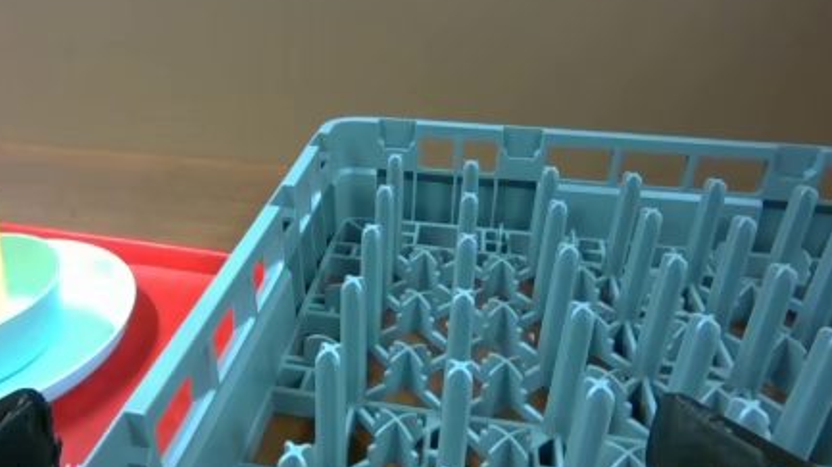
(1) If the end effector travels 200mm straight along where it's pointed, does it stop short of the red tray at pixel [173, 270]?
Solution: Yes.
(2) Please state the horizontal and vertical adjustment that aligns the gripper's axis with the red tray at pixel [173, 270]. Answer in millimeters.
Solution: Left: 135mm / down: 177mm.
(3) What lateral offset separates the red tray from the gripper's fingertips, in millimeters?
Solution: Left: 135mm.
